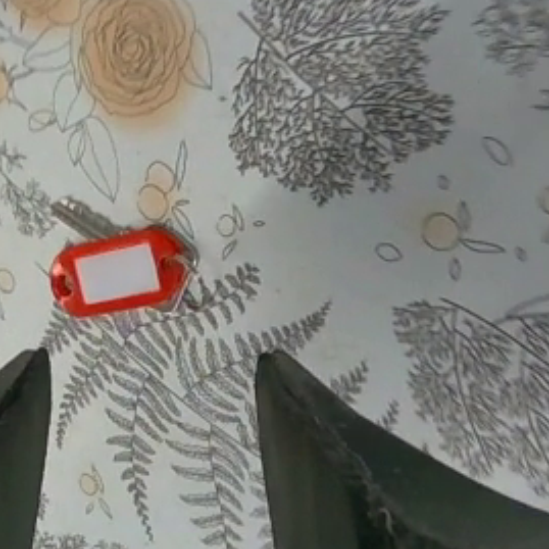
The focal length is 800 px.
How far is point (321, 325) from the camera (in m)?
0.21
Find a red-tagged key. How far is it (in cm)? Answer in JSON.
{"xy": [135, 270], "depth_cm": 23.6}
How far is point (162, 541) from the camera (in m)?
0.26
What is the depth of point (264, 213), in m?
0.21
